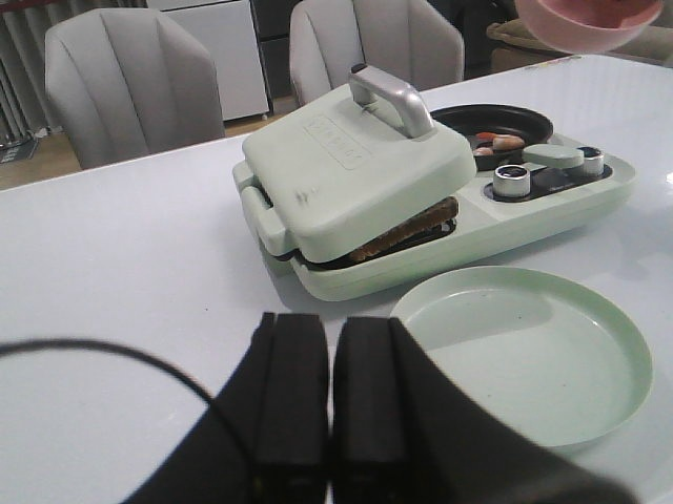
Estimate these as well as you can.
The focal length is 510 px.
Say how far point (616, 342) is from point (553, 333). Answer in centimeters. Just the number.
4.3
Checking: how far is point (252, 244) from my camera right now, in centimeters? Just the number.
58.2
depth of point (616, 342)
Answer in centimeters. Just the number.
38.0
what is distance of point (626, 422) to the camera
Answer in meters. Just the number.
0.314
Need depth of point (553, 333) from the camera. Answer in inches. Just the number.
15.8
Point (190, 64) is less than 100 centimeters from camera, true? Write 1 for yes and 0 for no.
0
